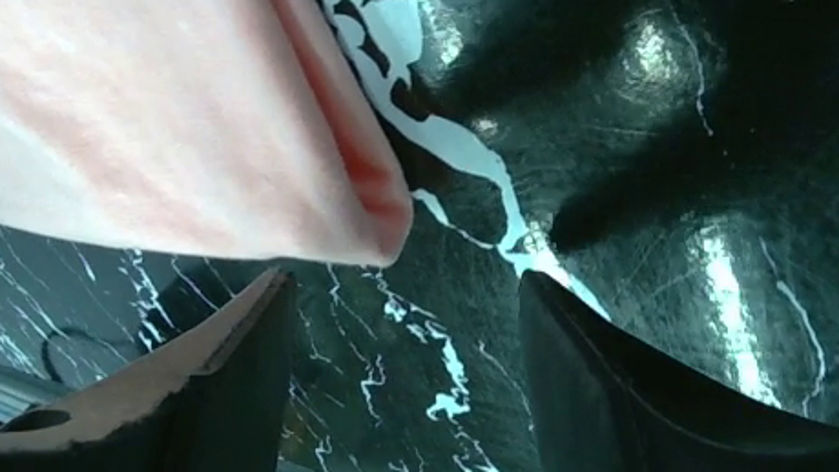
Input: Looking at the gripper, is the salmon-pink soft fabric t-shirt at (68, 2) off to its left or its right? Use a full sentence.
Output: Measured against the claw, the salmon-pink soft fabric t-shirt at (68, 2) lies left.
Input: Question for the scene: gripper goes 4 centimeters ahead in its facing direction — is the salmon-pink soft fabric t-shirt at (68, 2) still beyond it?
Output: yes
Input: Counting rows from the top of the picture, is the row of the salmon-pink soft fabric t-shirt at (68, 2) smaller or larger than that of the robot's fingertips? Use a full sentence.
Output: The row number is smaller for the salmon-pink soft fabric t-shirt at (68, 2).
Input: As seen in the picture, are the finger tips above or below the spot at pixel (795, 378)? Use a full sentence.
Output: In the picture, the finger tips are above the spot at pixel (795, 378).
